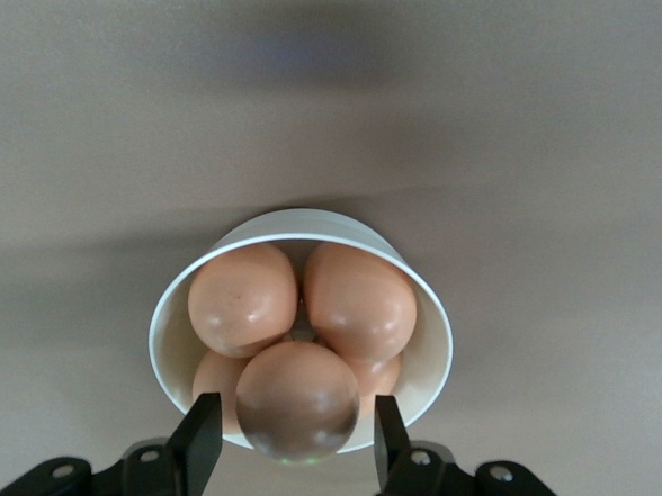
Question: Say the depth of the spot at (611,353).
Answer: Around 244 mm

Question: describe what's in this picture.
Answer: a white bowl-like container piled with brown eggs sits on a plain greyish surface, with a black two-fingered gripper reaching in from the bottom edge.

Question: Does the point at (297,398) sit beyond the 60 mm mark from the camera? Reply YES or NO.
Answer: YES

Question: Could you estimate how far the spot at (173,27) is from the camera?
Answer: Around 156 mm

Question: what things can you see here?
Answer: there are several brown eggs, a white round container, a plain pale surface and two black gripper fingers.

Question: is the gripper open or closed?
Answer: open, with its fingers apart

